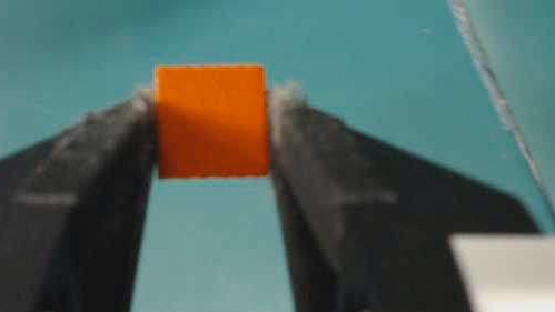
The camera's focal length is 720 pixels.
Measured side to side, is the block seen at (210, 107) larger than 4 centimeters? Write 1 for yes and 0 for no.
0
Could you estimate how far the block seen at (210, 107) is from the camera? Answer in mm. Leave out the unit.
153
